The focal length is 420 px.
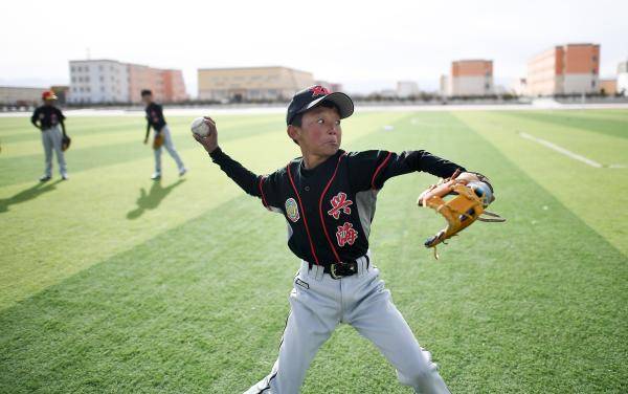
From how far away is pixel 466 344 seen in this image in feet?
10.9

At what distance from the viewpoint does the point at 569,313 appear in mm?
3750

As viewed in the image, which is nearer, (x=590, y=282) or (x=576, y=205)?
(x=590, y=282)

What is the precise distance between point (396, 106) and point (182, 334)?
59.1 meters

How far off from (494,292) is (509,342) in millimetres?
902

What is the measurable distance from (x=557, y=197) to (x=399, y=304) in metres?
5.49

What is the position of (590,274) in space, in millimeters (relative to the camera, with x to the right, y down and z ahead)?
(2954, 821, 4520)

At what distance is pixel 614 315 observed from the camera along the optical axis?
12.2 ft

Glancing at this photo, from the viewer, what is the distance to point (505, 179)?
31.3ft

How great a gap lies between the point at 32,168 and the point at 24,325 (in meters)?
10.2

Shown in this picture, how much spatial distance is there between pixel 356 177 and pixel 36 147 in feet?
60.9

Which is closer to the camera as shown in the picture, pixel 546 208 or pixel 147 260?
pixel 147 260

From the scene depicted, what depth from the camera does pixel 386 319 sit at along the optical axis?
2283mm

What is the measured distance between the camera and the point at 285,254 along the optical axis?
5441 millimetres

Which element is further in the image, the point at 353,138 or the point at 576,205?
the point at 353,138

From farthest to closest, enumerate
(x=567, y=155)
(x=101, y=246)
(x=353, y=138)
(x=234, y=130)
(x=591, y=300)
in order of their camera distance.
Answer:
(x=234, y=130) > (x=353, y=138) > (x=567, y=155) > (x=101, y=246) > (x=591, y=300)

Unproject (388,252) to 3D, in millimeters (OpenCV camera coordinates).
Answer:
(955, 701, 5406)

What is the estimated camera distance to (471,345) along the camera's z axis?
10.8 feet

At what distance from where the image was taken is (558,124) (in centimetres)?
2472

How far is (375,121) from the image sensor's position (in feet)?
96.9

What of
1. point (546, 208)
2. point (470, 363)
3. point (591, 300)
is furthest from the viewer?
point (546, 208)

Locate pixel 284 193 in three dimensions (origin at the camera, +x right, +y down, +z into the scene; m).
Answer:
(-0.19, -0.02, 2.63)

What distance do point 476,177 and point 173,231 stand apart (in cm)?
524
